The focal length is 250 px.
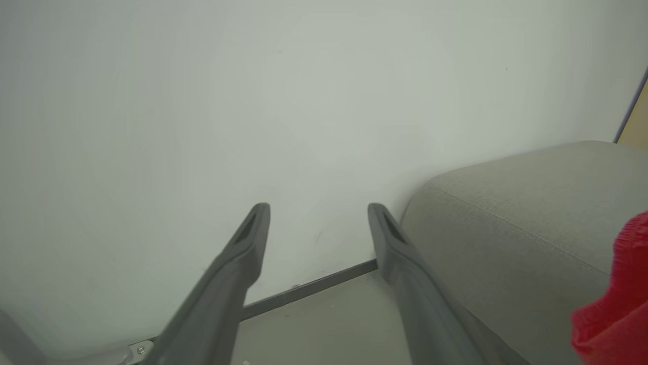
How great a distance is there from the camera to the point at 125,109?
362mm

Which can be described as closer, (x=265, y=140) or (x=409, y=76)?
(x=265, y=140)

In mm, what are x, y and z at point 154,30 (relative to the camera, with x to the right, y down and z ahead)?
(-241, -209, 342)

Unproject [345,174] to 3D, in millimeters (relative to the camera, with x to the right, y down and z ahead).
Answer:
(52, -4, 584)

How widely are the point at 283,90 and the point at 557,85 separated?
0.948 meters

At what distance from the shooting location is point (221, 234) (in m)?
0.507

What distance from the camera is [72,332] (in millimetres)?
440

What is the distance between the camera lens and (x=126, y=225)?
42.0 cm

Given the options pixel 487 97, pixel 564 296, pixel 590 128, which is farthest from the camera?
pixel 590 128

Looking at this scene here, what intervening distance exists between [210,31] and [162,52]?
7.7 cm

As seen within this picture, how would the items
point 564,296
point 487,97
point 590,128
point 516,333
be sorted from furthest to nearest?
point 590,128 > point 487,97 > point 516,333 > point 564,296

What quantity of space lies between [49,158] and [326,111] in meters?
0.451

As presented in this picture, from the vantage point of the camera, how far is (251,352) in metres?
0.548

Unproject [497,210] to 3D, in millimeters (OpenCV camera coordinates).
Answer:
(344, 67, 482)

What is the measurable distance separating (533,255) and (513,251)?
32 millimetres

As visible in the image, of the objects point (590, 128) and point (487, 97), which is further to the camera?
point (590, 128)

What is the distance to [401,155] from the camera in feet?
2.077

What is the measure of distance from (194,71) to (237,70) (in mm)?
65

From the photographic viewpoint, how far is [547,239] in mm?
406

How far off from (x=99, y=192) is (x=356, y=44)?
515mm

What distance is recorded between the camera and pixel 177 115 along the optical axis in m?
0.395

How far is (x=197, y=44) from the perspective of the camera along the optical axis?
0.370 m

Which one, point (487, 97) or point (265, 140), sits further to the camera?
point (487, 97)
